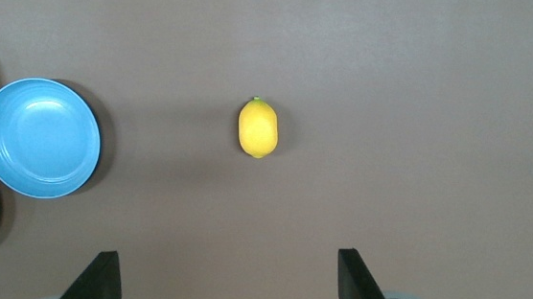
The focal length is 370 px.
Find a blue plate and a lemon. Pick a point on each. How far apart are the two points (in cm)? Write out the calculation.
Blue plate: pixel (39, 138), depth ≈ 60.3 cm
Lemon: pixel (257, 116), depth ≈ 53.9 cm
Difference across the image ≈ 35.7 cm
Depth difference = 60.3 - 53.9 = 6.4 cm
Distance = √(difference across the image² + depth difference²) = √(35.7² + 6.4²) = 36.3 cm
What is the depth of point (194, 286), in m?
0.633
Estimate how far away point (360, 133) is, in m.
0.585
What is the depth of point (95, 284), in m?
0.125
